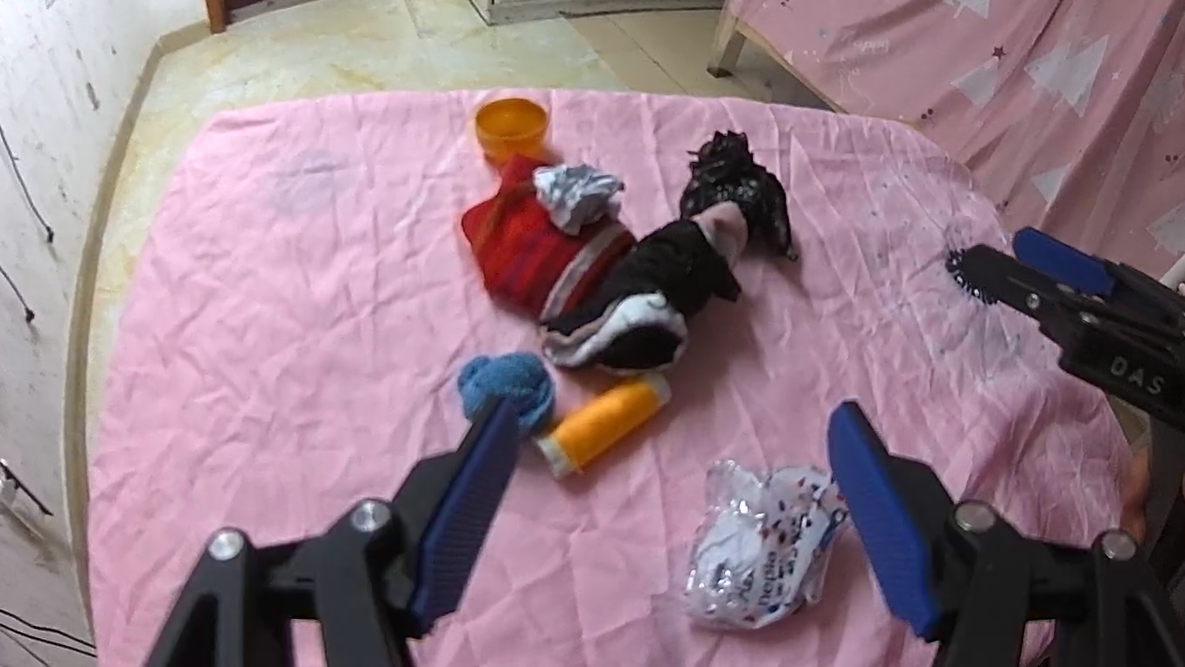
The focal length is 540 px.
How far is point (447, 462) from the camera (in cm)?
8.8
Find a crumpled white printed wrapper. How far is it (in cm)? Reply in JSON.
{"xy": [765, 551], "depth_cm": 16.1}
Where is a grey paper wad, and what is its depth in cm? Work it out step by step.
Location: (577, 192)
Opposite edges: (567, 165), (595, 221)
Apparent size = √((595 - 567)² + (221 - 165)²) = 63 px
Actual size ≈ 2.8 cm
Depth = focal length · actual size / apparent size = 540 · 2.8 / 63 = 24.0 cm
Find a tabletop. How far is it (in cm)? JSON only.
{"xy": [254, 288], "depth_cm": 19.7}
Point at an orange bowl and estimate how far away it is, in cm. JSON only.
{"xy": [512, 126], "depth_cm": 28.8}
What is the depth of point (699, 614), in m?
0.158
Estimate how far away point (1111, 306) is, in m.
0.149
